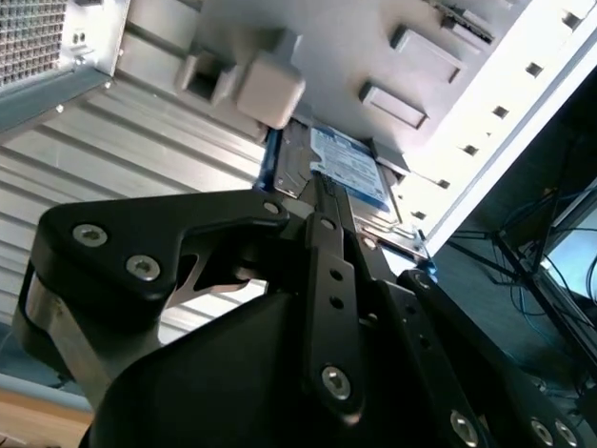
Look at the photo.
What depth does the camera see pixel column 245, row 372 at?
2.6 inches.
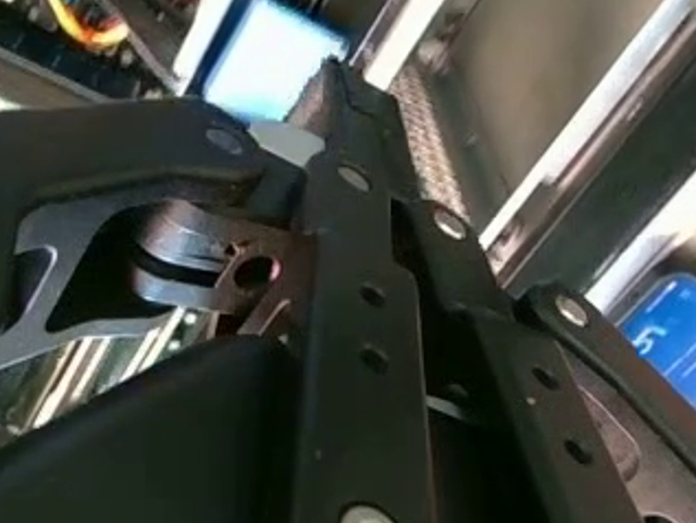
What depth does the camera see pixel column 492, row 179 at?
10.2 inches.
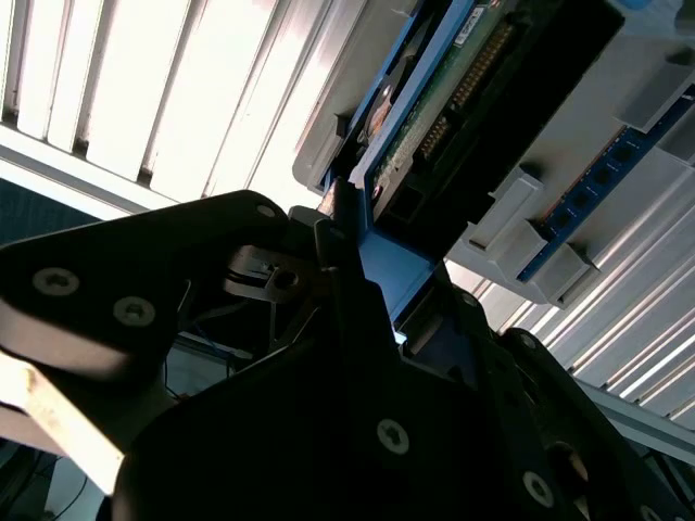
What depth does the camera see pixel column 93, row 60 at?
9.0 inches.
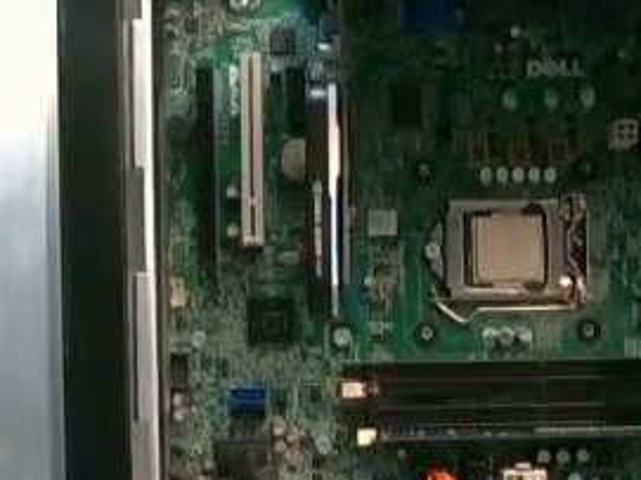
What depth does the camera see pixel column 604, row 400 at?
16.5 inches.
